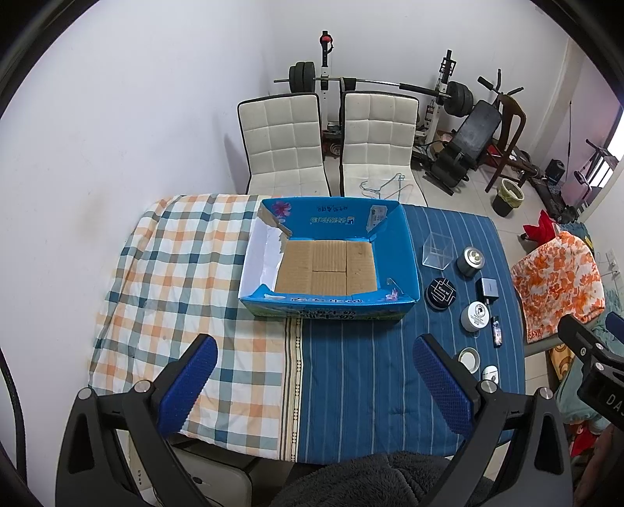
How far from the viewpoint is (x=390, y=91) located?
1592 mm

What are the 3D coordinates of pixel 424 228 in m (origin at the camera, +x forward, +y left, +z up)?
(0.624, -0.316, 0.106)

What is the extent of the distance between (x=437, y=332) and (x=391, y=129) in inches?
40.62

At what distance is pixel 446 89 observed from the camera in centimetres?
133.9

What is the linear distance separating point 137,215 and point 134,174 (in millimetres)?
136

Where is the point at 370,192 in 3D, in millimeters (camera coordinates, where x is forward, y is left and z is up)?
(1102, -276, 353)

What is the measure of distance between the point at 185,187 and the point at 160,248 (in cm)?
38.7

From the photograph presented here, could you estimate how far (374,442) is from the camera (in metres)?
0.379

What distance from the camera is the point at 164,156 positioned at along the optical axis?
0.690 metres

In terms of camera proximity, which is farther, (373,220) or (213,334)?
(373,220)

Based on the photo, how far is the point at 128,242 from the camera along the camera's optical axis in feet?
1.873

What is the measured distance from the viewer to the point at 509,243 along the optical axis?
56.60 inches

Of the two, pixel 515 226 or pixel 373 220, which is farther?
pixel 515 226

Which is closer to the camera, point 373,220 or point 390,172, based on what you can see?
point 373,220

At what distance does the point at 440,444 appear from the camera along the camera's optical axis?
35.6cm

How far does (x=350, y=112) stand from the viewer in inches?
38.84

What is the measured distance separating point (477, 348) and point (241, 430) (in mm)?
568

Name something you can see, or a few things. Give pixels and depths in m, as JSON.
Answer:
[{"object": "open blue cardboard box", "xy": [393, 242], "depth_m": 0.523}, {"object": "checked blanket", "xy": [183, 273], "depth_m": 0.585}]
